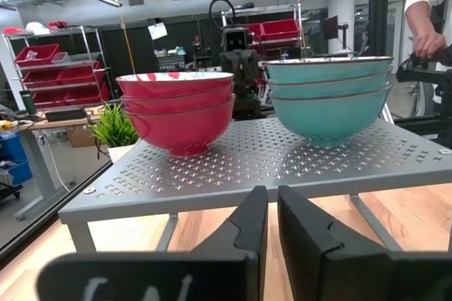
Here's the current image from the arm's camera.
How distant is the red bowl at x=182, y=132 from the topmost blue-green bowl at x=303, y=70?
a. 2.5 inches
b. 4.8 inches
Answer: b.
